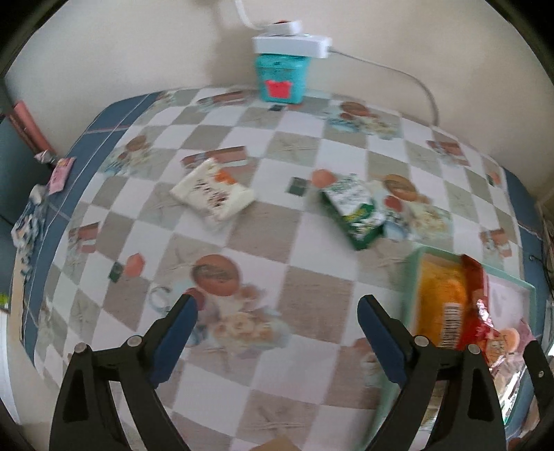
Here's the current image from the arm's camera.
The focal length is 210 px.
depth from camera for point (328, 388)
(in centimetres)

15.3

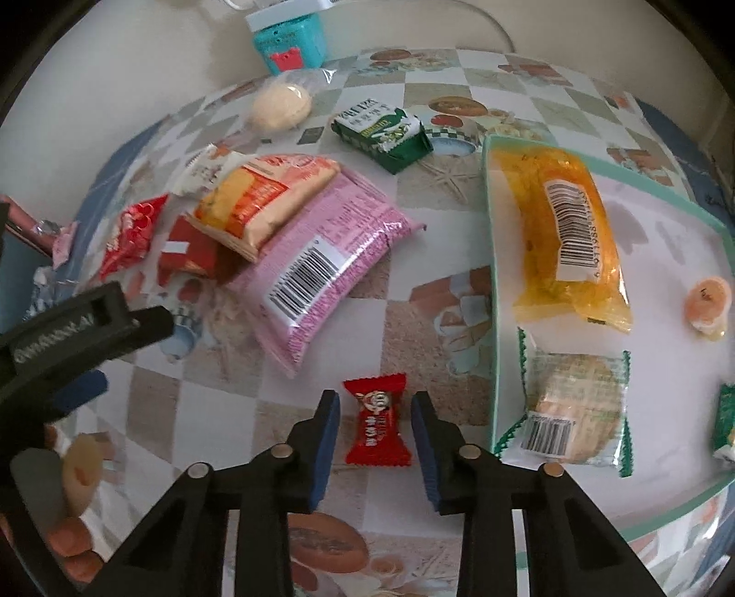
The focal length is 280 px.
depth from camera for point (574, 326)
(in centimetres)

11.7

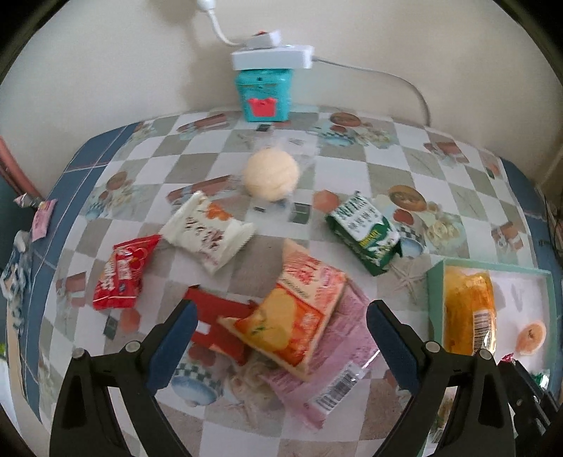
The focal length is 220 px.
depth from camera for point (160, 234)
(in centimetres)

20.3

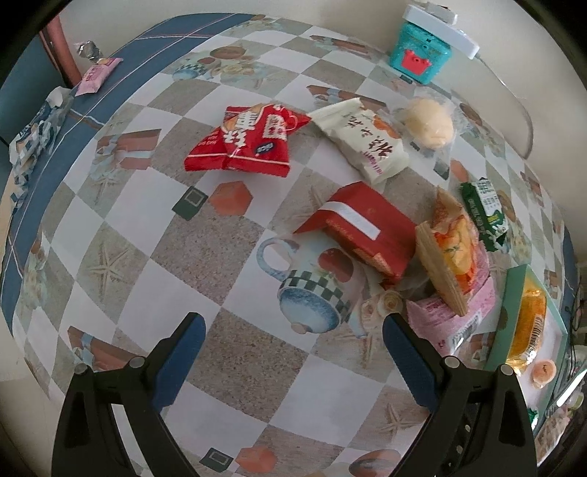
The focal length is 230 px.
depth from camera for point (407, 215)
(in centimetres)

17.1

